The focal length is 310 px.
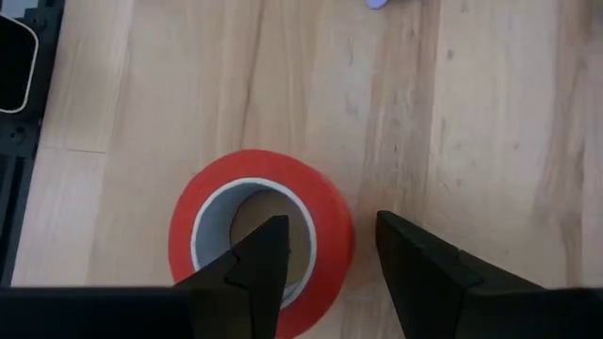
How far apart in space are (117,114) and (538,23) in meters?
0.15

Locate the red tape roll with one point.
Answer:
(332, 224)

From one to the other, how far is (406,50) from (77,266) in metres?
0.14

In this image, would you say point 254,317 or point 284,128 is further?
point 284,128

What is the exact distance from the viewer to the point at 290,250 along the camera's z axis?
0.11 m

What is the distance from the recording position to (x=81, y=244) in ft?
0.39

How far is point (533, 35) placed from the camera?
91mm

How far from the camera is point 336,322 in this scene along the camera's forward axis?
0.325ft

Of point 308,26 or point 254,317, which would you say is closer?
point 254,317

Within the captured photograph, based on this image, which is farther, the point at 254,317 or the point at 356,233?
the point at 356,233

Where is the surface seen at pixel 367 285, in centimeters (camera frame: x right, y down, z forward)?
(2.1, 3.7, 9.8)

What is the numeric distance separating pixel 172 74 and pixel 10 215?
0.300ft

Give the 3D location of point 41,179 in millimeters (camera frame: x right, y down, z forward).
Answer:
(-107, 3, 123)

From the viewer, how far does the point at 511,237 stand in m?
0.09

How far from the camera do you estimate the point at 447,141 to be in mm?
95

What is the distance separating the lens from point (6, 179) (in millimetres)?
127

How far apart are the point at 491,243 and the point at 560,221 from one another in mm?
20

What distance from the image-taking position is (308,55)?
4.09 inches
